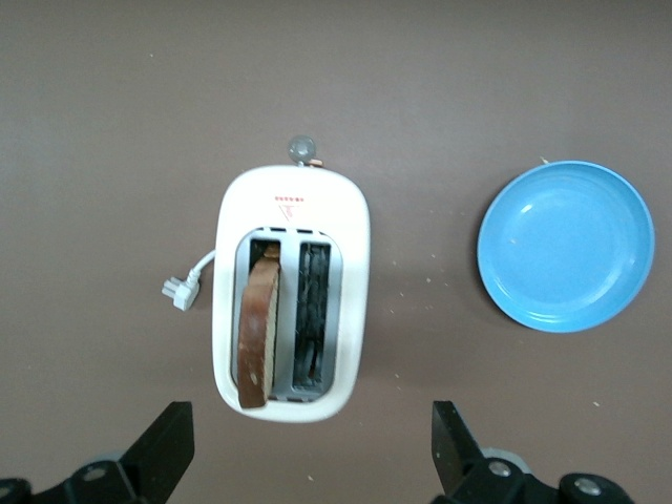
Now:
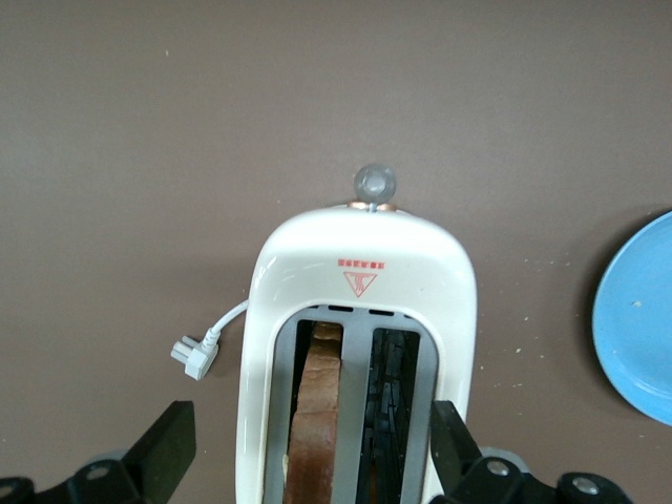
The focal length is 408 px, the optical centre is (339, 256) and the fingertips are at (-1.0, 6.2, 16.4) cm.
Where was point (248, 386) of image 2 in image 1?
[218, 283]
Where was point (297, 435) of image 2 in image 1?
[246, 293]
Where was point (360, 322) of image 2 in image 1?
[291, 239]
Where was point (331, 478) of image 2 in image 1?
[266, 315]
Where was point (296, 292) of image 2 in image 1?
[248, 219]
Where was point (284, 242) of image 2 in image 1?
[238, 186]
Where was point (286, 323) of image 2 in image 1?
[242, 241]
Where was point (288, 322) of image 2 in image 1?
[244, 240]
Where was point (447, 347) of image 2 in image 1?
[348, 252]
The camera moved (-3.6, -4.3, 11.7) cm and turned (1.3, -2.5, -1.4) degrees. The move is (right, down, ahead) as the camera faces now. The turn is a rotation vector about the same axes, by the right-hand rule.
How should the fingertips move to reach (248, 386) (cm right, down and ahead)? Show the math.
Match in image 1: (218, 283)
Lens distortion: small
Without the rotation = (218, 283) rotated by (-1.3, 2.5, 1.4) degrees = (236, 289)
Parallax in y = 289 - 386 = -97 px
Pixels from centre = 289 - 256 = 33 px
Depth = (focal length · move down - pixels from centre · move ahead) / parallax = (408 · (-4.3) - 33 · 11.7) / (-97) = (-1754.4 - 386.1) / (-97) = -2140.5 / (-97) = 22.1 cm
Right of the camera = (x - centre x) · depth / focal length = (248 - 339) · 22.1 / 408 = -4.9 cm
Down from the camera = (y - centre y) · depth / focal length = (386 - 256) · 22.1 / 408 = 7.0 cm
Offset = (right, down, depth) - fingertips = (-4.9, 7.0, 22.1) - (-1.0, 6.2, 16.4) = (-3.9, 0.8, 5.7) cm
Between the fingers? no
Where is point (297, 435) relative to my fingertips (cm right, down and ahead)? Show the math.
Match in image 1: (246, 293)
Lens distortion: small
Without the rotation = (246, 293) rotated by (-1.3, 2.5, 1.4) degrees = (263, 300)
Parallax in y = 300 - 435 = -135 px
Pixels from centre = 300 - 256 = 44 px
Depth = (focal length · move down - pixels from centre · move ahead) / parallax = (408 · (-4.3) - 44 · 11.7) / (-135) = (-1754.4 - 514.8) / (-135) = -2269.2 / (-135) = 16.8 cm
Right of the camera = (x - centre x) · depth / focal length = (297 - 339) · 16.8 / 408 = -1.7 cm
Down from the camera = (y - centre y) · depth / focal length = (435 - 256) · 16.8 / 408 = 7.4 cm
Offset = (right, down, depth) - fingertips = (-1.7, 7.4, 16.8) - (-1.0, 6.2, 16.4) = (-0.7, 1.2, 0.4) cm
Between the fingers? maybe
